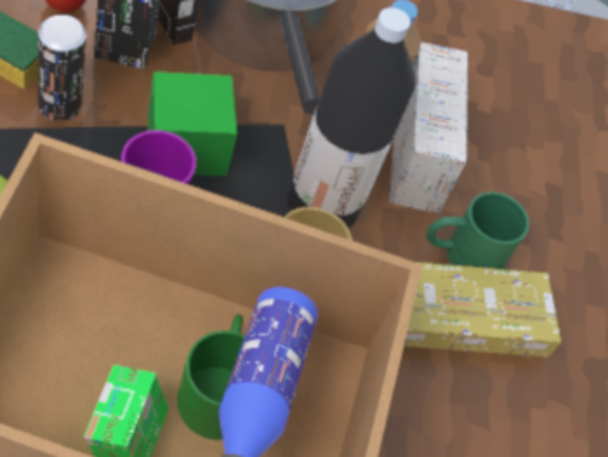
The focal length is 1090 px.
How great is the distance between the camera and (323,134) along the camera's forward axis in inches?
45.04

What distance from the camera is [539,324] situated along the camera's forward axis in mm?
1219

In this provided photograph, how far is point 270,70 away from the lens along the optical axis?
1.392 metres

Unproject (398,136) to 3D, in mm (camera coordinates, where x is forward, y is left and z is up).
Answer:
(1344, -116, 113)

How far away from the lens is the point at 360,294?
1.114 meters

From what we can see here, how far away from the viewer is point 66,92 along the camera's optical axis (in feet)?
4.060

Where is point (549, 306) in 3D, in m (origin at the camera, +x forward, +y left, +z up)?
(1.235, -0.271, -0.086)

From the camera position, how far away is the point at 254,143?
1321 mm

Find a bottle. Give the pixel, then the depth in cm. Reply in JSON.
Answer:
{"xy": [264, 379], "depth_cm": 98.2}

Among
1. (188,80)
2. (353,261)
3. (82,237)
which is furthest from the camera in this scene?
(188,80)

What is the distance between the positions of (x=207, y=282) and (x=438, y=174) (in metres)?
0.298

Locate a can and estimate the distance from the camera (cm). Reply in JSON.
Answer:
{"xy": [61, 66], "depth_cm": 119.8}

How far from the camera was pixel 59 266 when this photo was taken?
117.0cm

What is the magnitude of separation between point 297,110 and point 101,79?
0.815 feet

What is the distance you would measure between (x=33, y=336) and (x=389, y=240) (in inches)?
16.80

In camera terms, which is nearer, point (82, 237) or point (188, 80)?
point (82, 237)

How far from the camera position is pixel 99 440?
3.285ft

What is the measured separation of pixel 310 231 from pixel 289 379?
0.485ft
